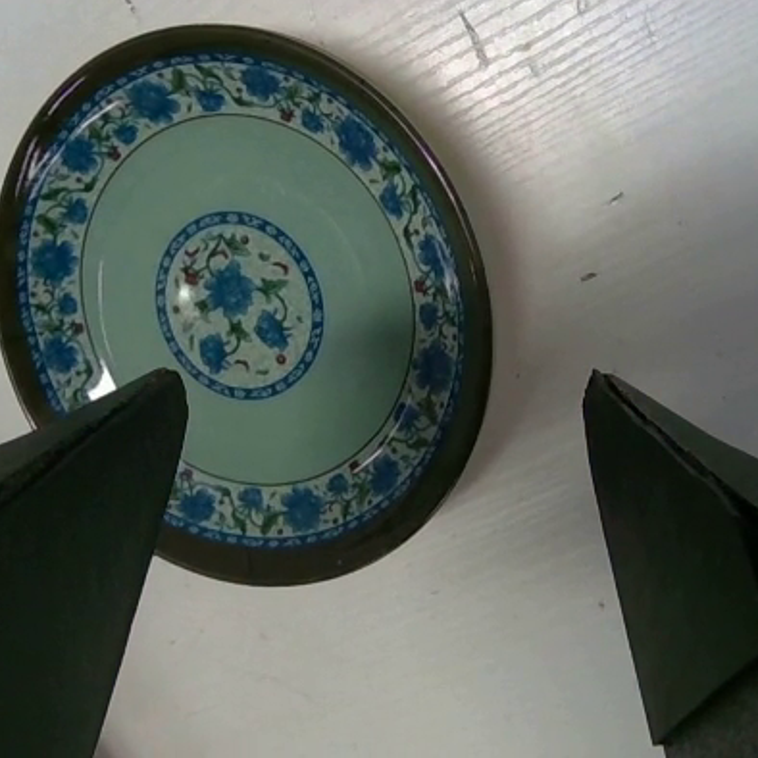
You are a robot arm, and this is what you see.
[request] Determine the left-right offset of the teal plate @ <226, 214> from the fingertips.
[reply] Close to 1.8 inches to the left.
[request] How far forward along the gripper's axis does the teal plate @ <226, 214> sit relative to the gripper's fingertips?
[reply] About 2.7 inches, forward only.
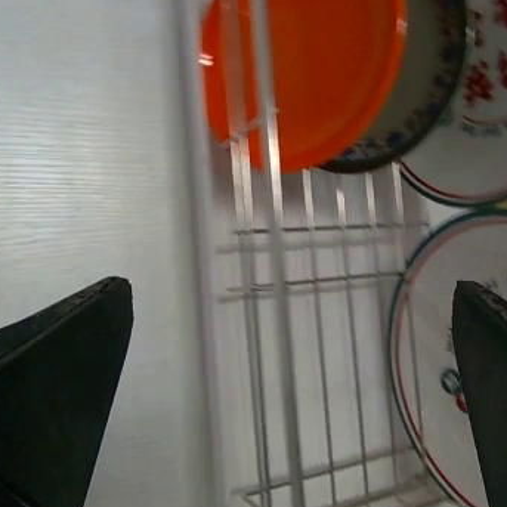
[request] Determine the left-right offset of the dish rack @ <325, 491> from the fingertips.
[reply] Close to 0.7 inches to the right.
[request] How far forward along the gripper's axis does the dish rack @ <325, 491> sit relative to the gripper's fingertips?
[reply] About 1.5 inches, forward only.
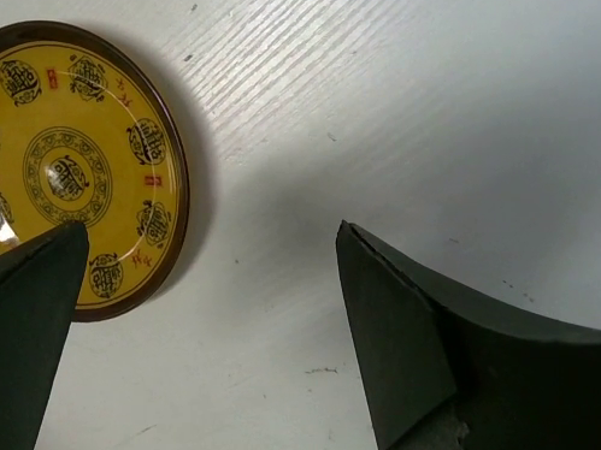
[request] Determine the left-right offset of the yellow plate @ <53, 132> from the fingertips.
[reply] Close to 3.4 inches to the left.
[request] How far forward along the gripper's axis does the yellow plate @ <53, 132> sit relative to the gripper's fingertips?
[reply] About 3.5 inches, forward only.
